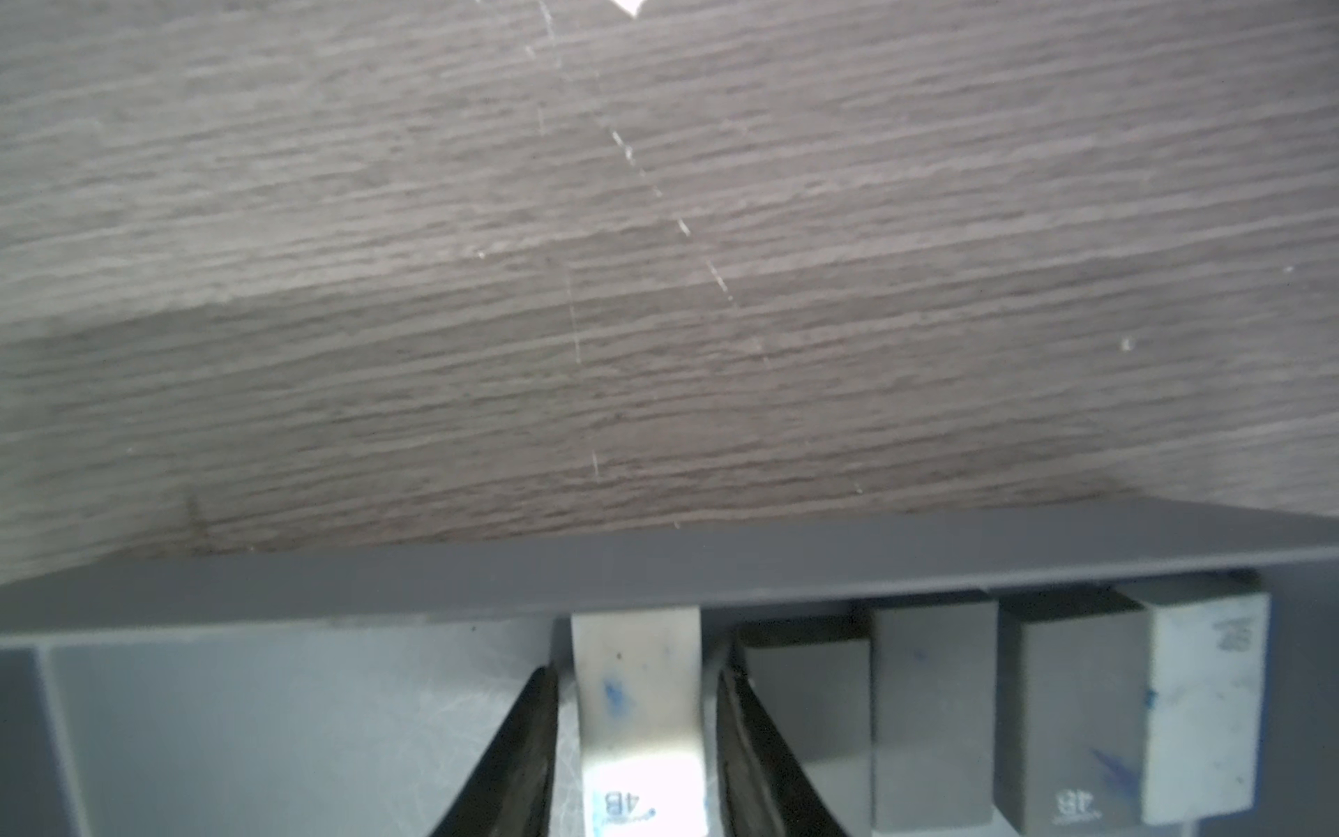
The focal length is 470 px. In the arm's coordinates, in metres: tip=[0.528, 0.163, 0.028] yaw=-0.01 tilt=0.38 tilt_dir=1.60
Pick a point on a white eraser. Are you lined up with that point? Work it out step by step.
White eraser: pixel (638, 695)
Where the gripper would land: (650, 689)
Gap right in the picture ≈ -0.001 m
Gap up in the picture ≈ 0.007 m
Picture right, in the arm's axes = (cos(yaw), sin(yaw)) = (cos(-0.01), sin(-0.01)) = (1.000, -0.010)
Picture up, in the arm's axes = (-sin(yaw), cos(yaw)) = (0.010, 1.000)
Move = gap right × picture right + gap up × picture up = -0.001 × (1.000, -0.010) + 0.007 × (0.010, 1.000) = (-0.001, 0.007) m
New position = tip + move = (0.528, 0.163) + (-0.001, 0.007) = (0.527, 0.170) m
Distance to move = √((-0.001)² + 0.007²) = 0.007 m
Lined up (within 0.02 m)? 0.007 < 0.02, so yes
